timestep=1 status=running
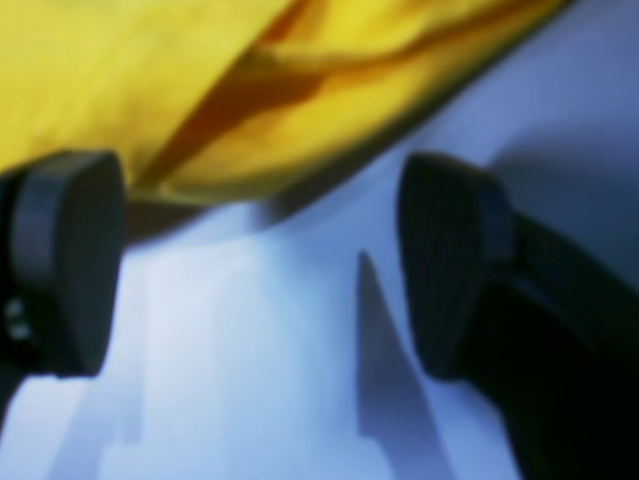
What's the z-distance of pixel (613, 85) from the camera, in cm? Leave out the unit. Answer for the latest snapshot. 14.8
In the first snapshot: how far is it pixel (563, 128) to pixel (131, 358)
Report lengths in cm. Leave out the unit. 14.5
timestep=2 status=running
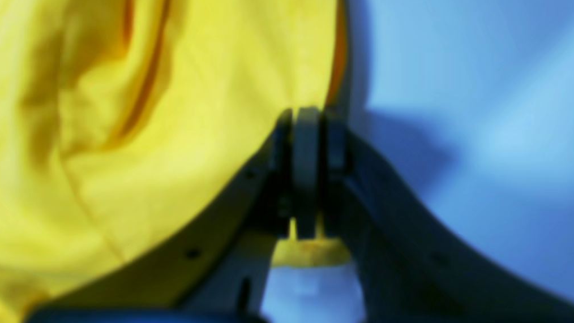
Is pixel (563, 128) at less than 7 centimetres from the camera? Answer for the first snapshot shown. no
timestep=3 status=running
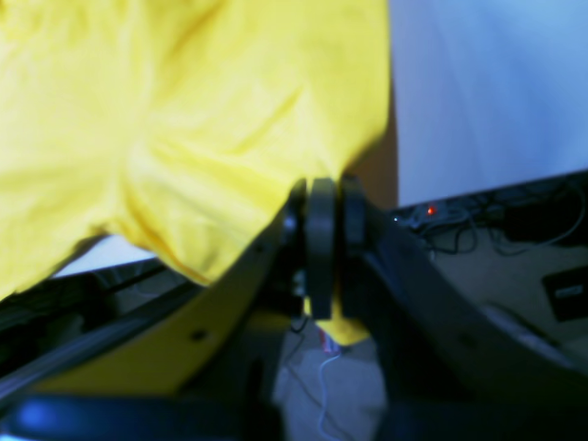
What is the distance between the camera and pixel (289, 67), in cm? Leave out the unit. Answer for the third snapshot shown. 18.4
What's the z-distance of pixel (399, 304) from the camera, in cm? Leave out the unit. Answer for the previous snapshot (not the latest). 6.3
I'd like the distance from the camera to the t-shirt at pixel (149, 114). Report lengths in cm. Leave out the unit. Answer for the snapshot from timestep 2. 14.0
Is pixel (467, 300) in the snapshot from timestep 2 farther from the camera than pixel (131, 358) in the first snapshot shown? no
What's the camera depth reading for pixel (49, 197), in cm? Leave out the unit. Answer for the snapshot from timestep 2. 14.7
